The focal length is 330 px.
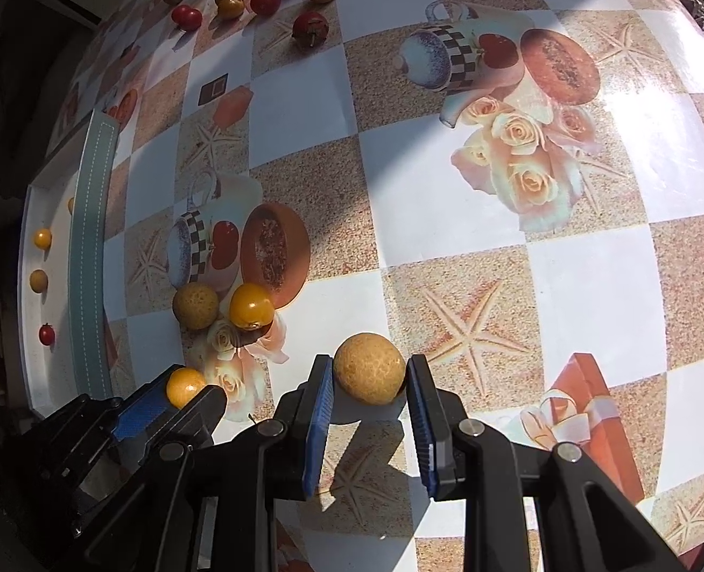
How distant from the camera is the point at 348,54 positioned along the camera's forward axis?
151mm

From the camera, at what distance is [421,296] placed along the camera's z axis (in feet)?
0.438

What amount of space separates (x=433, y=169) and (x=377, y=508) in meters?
0.160

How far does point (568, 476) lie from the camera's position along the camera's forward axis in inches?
2.04

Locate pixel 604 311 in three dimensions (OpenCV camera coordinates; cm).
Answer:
(10.3, 1.1, 10.6)

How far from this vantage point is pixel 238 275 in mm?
165

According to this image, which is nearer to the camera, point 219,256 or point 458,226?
point 458,226

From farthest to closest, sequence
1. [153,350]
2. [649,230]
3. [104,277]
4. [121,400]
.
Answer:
[104,277], [153,350], [121,400], [649,230]

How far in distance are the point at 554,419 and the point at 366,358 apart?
85mm

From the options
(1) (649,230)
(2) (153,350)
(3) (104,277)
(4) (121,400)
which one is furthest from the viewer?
(3) (104,277)

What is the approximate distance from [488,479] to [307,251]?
121mm

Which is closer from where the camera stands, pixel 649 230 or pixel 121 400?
pixel 649 230

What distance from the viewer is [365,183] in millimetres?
144

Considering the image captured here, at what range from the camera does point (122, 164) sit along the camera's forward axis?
0.218 metres

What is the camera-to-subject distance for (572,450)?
0.193ft

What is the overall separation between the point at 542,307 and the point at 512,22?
15.1 cm

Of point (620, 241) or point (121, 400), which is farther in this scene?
point (121, 400)

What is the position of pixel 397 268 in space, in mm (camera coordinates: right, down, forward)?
(19, -7, 138)

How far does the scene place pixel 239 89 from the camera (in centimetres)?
17.5

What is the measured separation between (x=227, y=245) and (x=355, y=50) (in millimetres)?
129

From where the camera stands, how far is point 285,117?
161 millimetres

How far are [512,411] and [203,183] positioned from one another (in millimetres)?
202

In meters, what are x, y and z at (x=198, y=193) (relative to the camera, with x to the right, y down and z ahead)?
(-0.093, -0.055, 0.179)
